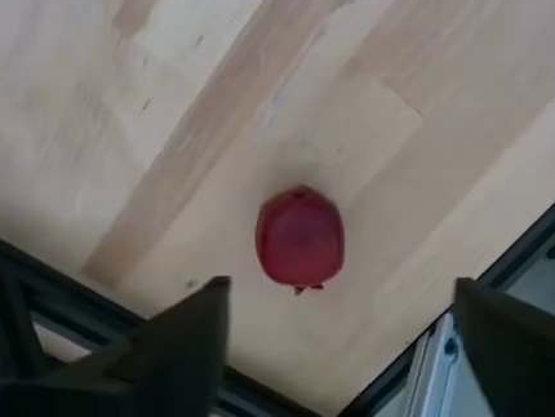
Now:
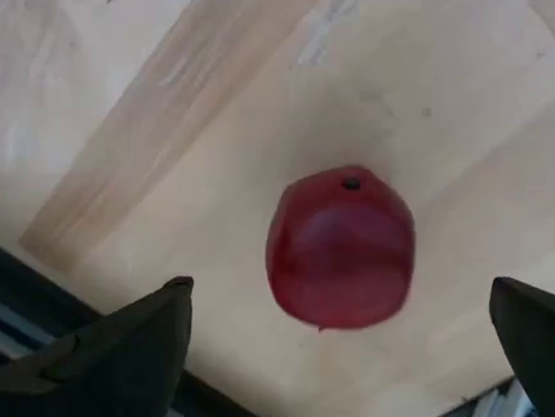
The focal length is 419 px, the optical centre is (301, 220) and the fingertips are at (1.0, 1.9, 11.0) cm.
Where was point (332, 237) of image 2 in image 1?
[292, 228]
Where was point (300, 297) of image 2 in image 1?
[279, 268]
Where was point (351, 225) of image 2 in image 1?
[302, 219]
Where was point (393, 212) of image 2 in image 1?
[325, 207]
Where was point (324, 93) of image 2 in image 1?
[277, 146]
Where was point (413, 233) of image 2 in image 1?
[339, 217]
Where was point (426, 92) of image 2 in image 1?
[338, 138]
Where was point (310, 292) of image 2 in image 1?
[285, 263]
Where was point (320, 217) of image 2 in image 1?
[283, 217]
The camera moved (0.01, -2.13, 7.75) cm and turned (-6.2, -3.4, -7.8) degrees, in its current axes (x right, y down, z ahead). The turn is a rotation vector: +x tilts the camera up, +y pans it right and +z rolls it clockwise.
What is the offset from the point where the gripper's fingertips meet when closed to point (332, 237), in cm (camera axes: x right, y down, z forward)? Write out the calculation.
In image 1: (292, 228)
Lens distortion: small
Corrected for the turn = (292, 228) rotated by (6.2, 3.4, 7.8) degrees = (319, 183)
Disparity in y = 183 - 237 = -54 px
Pixels from centre = 183 - 220 = -37 px
Depth = (focal length × move down - pixels from centre × move ahead) / disparity = (419 × (-2.13) - (-37) × 7.75) / (-54) = (-892.47 - (-286.75)) / (-54) = -605.72 / (-54) = 11.2 cm
Right of the camera = (x - centre x) × depth / focal length = (332 - 301) × 11.2 / 419 = 0.8 cm
Down from the camera = (y - centre y) × depth / focal length = (237 - 220) × 11.2 / 419 = 0.5 cm
Offset = (right, down, depth) - fingertips = (0.8, 0.5, 11.2) - (1.0, 1.9, 11.0) = (-0.2, -1.4, 0.2) cm
Would closing now pinch that exact spot? maybe
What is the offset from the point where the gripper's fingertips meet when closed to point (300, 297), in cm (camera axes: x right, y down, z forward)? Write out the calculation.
In image 1: (279, 268)
Lens distortion: small
Corrected for the turn = (279, 268) rotated by (6.2, 3.4, 7.8) degrees = (301, 221)
Disparity in y = 221 - 297 = -76 px
Pixels from centre = 221 - 220 = 1 px
Depth = (focal length × move down - pixels from centre × move ahead) / disparity = (419 × (-2.13) - 1 × 7.75) / (-76) = (-892.47 - 7.75) / (-76) = -900.22 / (-76) = 11.8 cm
Right of the camera = (x - centre x) × depth / focal length = (300 - 301) × 11.8 / 419 = 0.0 cm
Down from the camera = (y - centre y) × depth / focal length = (297 - 220) × 11.8 / 419 = 2.2 cm
Offset = (right, down, depth) - fingertips = (0.0, 2.2, 11.8) - (1.0, 1.9, 11.0) = (-1.0, 0.3, 0.8) cm
Would closing now pinch that exact spot? maybe
